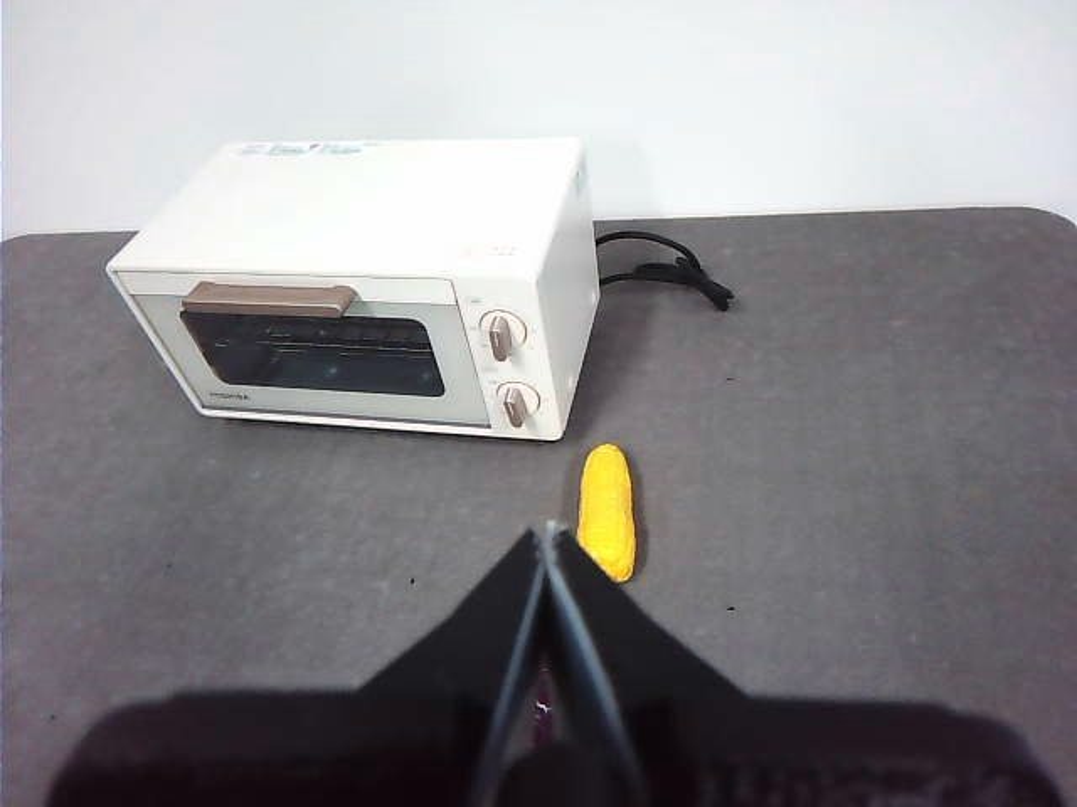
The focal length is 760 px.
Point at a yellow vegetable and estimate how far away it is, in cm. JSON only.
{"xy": [608, 528], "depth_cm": 57.3}
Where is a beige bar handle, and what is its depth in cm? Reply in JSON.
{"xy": [211, 298], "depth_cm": 58.4}
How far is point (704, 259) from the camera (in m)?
0.868
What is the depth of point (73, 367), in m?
0.848
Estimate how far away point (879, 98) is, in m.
0.804
